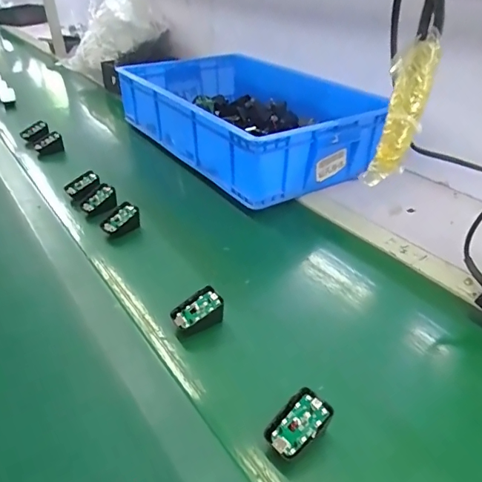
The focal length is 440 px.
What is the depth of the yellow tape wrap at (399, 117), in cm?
21.4
